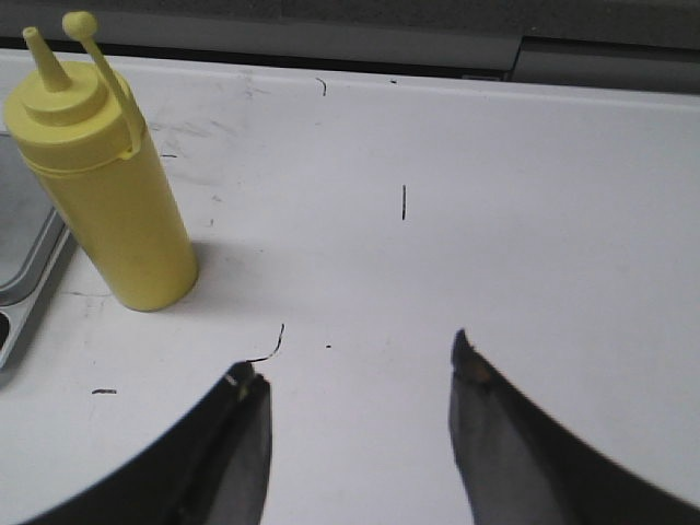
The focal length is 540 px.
What's the along-axis gap between the gripper tips and the bottle near (73, 119) in centimetres? Round it. Digits only.

16

Q: in the gripper's frame, how should the end effector translate to align with the bottle near (73, 119) in centimetres? Round it. Digits only. Use signs: + is right and down.

[-13, -4]

